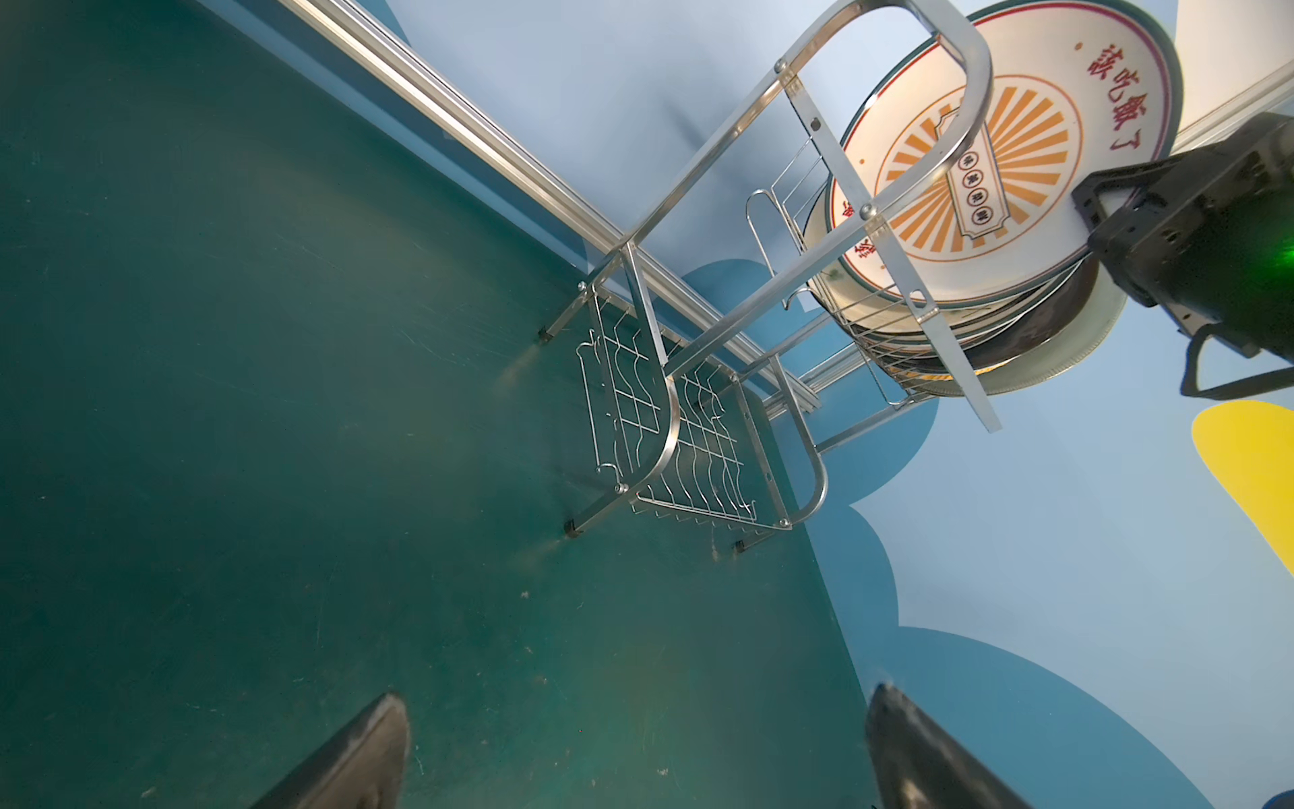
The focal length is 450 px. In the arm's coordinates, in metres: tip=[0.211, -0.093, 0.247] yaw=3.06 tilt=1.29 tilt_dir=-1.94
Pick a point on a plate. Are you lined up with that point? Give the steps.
Plate: pixel (1085, 110)
Going straight down, the gripper lands at: (300, 796)
Error right in the picture ≈ 0.197 m
Error up in the picture ≈ 0.311 m
Picture right, in the arm's axes = (cos(yaw), sin(yaw)) = (cos(3.06), sin(3.06)) = (-0.997, 0.082)
Picture up, in the arm's axes = (-sin(yaw), cos(yaw)) = (-0.082, -0.997)
Move = error right × picture right + error up × picture up = 0.197 × (-0.997, 0.082) + 0.311 × (-0.082, -0.997) = (-0.222, -0.294) m
Goal = tip + move = (0.211, -0.093) + (-0.222, -0.294) = (-0.011, -0.387) m
Distance to move = √((-0.222)² + (-0.294)²) = 0.368 m
Lined up (within 0.02 m)? 0.368 ≥ 0.02, so no
